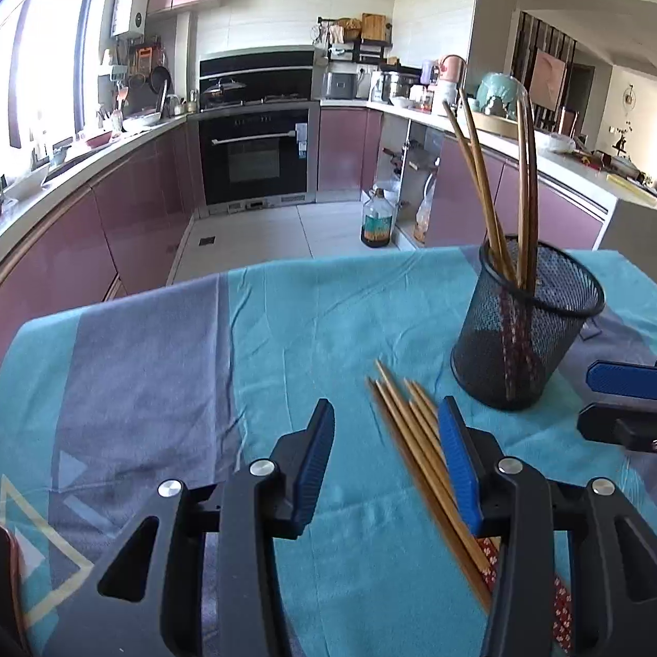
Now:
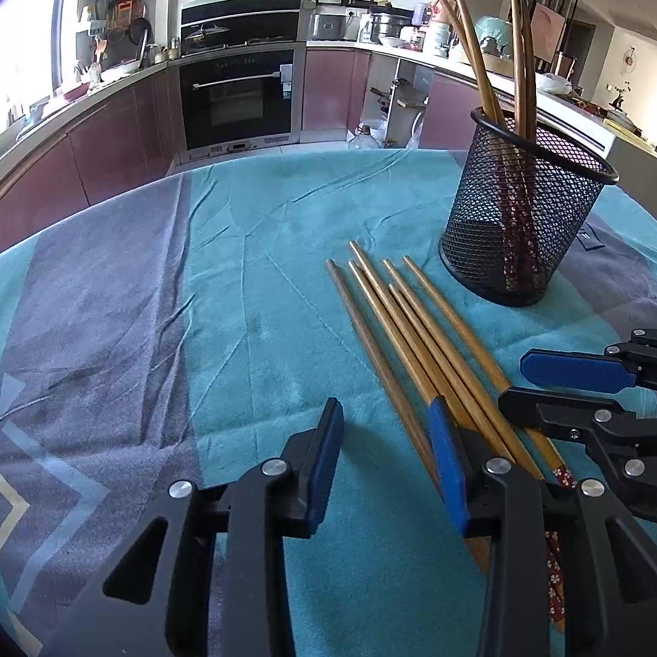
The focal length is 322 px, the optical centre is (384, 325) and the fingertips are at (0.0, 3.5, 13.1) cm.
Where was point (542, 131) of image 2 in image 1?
[543, 251]
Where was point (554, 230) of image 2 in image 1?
[549, 345]
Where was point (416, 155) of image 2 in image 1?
[431, 256]
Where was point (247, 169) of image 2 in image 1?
[279, 276]
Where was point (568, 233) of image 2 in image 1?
[562, 345]
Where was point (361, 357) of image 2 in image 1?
[388, 464]
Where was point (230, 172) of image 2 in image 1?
[263, 279]
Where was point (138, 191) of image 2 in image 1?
[177, 289]
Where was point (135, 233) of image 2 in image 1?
[181, 335]
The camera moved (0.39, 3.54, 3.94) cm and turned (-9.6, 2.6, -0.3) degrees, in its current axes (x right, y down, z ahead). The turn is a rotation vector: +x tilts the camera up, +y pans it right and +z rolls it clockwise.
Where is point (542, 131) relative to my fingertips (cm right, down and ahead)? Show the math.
Match in image 1: (543, 251)
Lens distortion: too large to triangulate
Depth: about 15.5 cm
Right of the camera: about 9.7 cm
Down from the camera: about -12.0 cm
Offset = (right, down, depth) - fingertips = (9.7, -12.0, 15.5) - (0.0, 3.5, 13.1) = (9.7, -15.5, 2.4) cm
Between the fingers? no
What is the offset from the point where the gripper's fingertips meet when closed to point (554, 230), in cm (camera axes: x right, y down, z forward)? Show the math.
Match in image 1: (549, 345)
Lens distortion: too large to triangulate
Depth: about 13.7 cm
Right of the camera: about 8.3 cm
Down from the camera: about -4.7 cm
Offset = (right, down, depth) - fingertips = (8.3, -4.7, 13.7) - (0.0, 3.5, 13.1) = (8.3, -8.2, 0.6) cm
Between the fingers? no
